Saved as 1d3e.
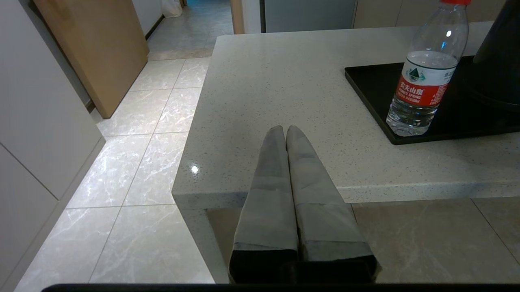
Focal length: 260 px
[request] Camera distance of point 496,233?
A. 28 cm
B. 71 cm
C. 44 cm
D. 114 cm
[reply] D. 114 cm
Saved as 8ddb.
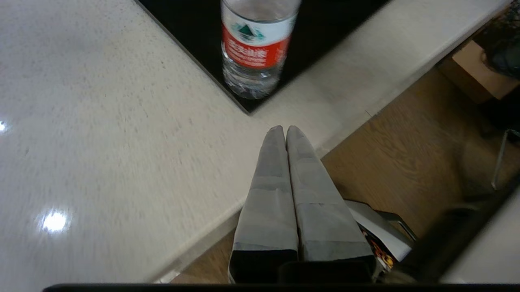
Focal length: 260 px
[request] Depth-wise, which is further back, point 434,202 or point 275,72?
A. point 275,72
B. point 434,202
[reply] B. point 434,202
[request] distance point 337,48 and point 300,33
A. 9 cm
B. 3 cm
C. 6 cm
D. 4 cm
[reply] C. 6 cm
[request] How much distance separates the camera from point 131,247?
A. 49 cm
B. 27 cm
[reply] B. 27 cm
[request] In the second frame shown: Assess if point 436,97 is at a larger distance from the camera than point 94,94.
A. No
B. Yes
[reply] B. Yes
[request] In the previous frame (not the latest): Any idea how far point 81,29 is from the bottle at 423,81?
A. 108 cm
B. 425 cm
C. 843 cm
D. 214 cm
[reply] D. 214 cm
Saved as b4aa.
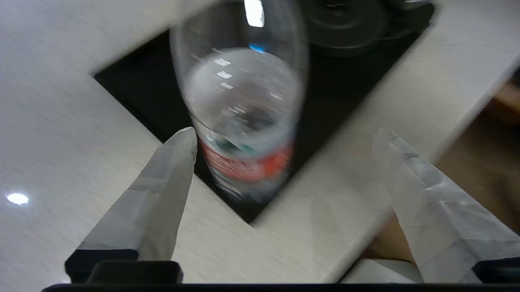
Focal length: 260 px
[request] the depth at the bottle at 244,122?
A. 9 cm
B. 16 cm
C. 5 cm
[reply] B. 16 cm
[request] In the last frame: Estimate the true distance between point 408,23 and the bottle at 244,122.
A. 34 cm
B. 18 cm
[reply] A. 34 cm
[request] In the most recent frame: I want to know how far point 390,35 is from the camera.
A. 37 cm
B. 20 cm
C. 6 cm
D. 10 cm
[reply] A. 37 cm
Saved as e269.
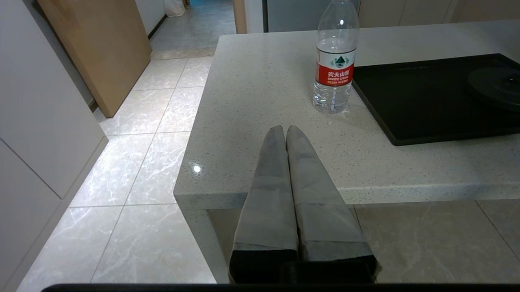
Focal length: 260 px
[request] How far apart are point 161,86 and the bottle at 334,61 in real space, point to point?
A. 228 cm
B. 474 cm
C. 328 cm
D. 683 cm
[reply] A. 228 cm
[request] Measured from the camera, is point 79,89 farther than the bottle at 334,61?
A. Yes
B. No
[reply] A. Yes
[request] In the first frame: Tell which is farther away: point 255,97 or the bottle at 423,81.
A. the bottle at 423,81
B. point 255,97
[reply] B. point 255,97
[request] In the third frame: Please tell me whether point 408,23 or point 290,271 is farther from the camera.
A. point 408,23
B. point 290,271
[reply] A. point 408,23
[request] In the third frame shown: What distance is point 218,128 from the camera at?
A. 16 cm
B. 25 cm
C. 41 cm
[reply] A. 16 cm
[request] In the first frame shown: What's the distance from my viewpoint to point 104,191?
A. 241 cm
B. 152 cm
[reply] B. 152 cm
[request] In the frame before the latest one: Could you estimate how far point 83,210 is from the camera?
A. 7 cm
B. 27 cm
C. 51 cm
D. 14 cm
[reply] B. 27 cm
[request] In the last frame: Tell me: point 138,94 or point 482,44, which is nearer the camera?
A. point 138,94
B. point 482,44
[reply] B. point 482,44
